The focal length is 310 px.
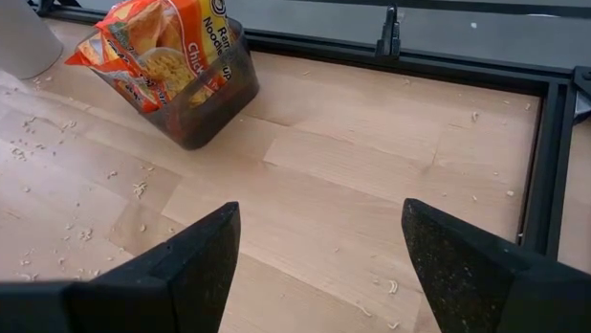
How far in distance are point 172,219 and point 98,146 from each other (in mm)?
172

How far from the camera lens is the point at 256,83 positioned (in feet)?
1.241

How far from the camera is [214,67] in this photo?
0.303 m

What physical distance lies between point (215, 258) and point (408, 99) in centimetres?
30.1

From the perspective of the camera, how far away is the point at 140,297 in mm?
51

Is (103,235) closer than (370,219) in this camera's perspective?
No

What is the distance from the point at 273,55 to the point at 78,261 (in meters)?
0.328

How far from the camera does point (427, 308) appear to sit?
235 mm

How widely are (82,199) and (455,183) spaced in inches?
15.92

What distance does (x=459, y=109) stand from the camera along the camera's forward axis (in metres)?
0.310

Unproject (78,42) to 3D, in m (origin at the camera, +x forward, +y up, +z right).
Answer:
(0.541, 0.219, -0.383)

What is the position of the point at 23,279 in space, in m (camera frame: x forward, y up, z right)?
(0.327, -0.121, -0.290)

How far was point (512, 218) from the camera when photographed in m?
0.252

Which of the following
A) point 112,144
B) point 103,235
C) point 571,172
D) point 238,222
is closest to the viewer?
point 238,222

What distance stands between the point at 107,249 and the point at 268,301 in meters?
0.186

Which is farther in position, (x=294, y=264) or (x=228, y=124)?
(x=228, y=124)

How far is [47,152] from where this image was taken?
0.417 m

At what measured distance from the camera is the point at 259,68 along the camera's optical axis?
404 mm

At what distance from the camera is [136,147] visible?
1.262 feet

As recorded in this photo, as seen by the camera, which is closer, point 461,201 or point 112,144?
point 461,201

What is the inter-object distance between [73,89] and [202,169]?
302 mm

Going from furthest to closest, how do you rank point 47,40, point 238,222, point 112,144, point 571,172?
point 47,40
point 112,144
point 571,172
point 238,222

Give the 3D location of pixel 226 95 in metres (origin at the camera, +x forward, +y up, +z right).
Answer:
(0.337, 0.077, -0.075)
